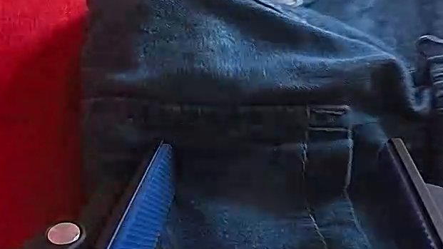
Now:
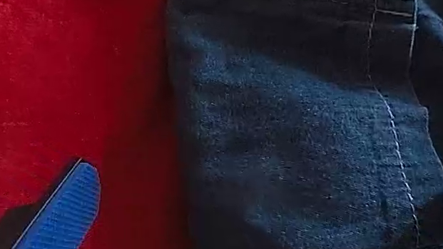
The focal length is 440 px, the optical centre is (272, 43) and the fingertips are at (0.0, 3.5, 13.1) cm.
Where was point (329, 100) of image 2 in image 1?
[262, 246]
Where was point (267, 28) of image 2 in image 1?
[193, 160]
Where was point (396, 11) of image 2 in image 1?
[331, 127]
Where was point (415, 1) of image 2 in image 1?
[350, 114]
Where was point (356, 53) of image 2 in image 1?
[290, 179]
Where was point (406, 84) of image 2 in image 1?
[345, 200]
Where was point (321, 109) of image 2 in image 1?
out of view
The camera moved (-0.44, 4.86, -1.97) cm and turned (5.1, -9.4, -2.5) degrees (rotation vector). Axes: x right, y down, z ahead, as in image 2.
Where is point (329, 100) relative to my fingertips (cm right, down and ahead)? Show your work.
Same point in image 1: (262, 246)
Lens distortion: noticeable, but triangulation still works here
Corrected for the turn = (262, 246) rotated by (-5.1, 9.4, 2.5) degrees = (326, 299)
Parallax in y = 299 − 100 = 199 px
Pixels from centre = 299 − 43 = 256 px
Depth = (focal length × move down − pixels from centre × move ahead) ÷ parallax = (440 × 4.86 − 256 × (-1.97)) ÷ 199 = (2138.4 − (-504.32)) ÷ 199 = 2642.72 ÷ 199 = 13.3 cm
Right of the camera = (x − centre x) × depth ÷ focal length = (329 − 272) × 13.3 ÷ 440 = 1.7 cm
Down from the camera = (y − centre y) × depth ÷ focal length = (100 − 43) × 13.3 ÷ 440 = 1.7 cm
From the fingertips = (right, down, depth) − fingertips = (1.7, 1.7, 13.3) − (0.0, 3.5, 13.1) = (1.7, -1.8, 0.2) cm
Between the fingers? maybe
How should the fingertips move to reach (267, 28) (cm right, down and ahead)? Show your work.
Same point in image 1: (193, 160)
Lens distortion: small
Corrected for the turn = (193, 160) rotated by (-5.1, 9.4, 2.5) degrees = (259, 199)
Parallax in y = 199 − 28 = 171 px
Pixels from centre = 199 − 43 = 156 px
Depth = (focal length × move down − pixels from centre × move ahead) ÷ parallax = (440 × 4.86 − 156 × (-1.97)) ÷ 171 = (2138.4 − (-307.32)) ÷ 171 = 2445.72 ÷ 171 = 14.3 cm
Right of the camera = (x − centre x) × depth ÷ focal length = (267 − 272) × 14.3 ÷ 440 = -0.2 cm
Down from the camera = (y − centre y) × depth ÷ focal length = (28 − 43) × 14.3 ÷ 440 = -0.5 cm
From the fingertips = (right, down, depth) − fingertips = (-0.2, -0.5, 14.3) − (0.0, 3.5, 13.1) = (-0.2, -4.0, 1.2) cm
Between the fingers? no
